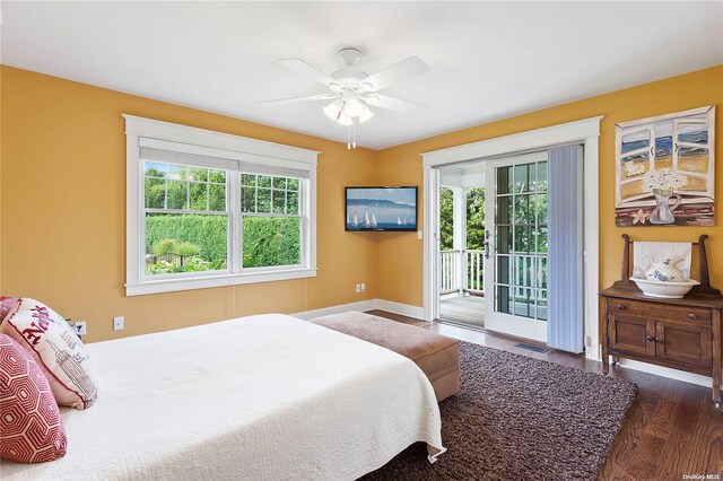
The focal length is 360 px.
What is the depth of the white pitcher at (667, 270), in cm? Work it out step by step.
Opposite edges: (645, 275), (683, 274)
True size ≈ 29.5 cm
Apparent size = √((683 - 645)² + (275 - 274)²) = 38 px
Distance = focal length · true size / apparent size = 360 · 29.5 / 38 = 279.5 cm
